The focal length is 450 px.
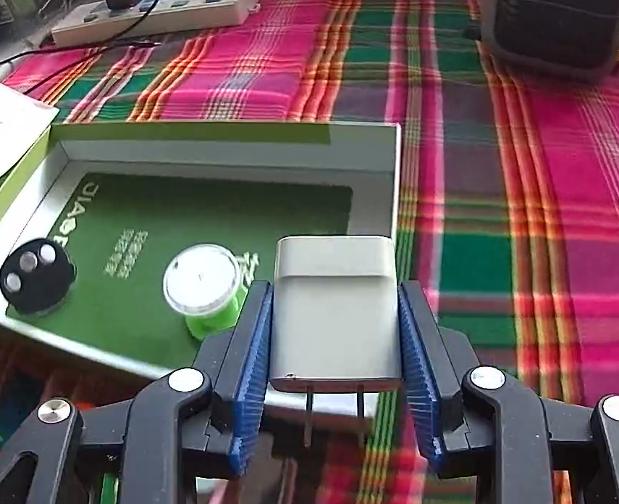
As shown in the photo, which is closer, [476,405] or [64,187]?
[476,405]

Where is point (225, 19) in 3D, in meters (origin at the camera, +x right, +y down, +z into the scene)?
(-0.087, -0.229, 0.397)

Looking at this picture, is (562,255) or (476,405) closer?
(476,405)

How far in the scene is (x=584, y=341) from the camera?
0.177 m

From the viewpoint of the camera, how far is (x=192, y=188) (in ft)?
0.865

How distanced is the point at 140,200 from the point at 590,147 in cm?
29.5

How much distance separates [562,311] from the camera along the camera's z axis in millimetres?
188

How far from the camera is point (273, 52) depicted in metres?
0.356

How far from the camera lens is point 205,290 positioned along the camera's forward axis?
181 mm

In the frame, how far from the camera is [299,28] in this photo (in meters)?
0.381

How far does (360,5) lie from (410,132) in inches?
8.53

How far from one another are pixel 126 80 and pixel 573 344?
399mm

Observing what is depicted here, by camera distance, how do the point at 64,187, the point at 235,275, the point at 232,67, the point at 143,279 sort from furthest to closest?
the point at 232,67
the point at 64,187
the point at 143,279
the point at 235,275

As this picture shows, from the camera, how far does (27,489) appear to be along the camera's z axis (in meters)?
0.059

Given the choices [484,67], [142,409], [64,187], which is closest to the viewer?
[142,409]

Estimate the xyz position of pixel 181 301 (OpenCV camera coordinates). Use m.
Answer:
(-0.053, 0.021, 0.180)

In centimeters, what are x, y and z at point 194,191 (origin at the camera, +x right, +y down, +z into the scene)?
(-7.0, -3.5, 26.2)

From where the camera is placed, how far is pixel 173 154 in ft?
0.884

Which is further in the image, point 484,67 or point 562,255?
point 484,67

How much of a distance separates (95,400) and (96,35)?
16.54 inches

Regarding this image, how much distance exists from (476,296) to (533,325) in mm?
32

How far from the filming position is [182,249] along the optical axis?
0.778 feet

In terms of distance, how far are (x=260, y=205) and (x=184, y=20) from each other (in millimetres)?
281
